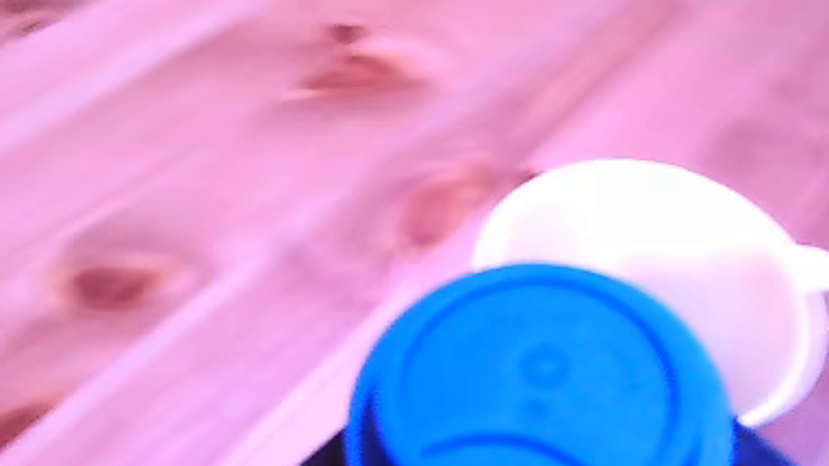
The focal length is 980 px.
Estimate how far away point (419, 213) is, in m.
0.350
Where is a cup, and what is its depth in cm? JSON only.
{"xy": [647, 224], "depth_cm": 27.4}
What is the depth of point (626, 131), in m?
0.397
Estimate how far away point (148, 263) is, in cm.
31.8
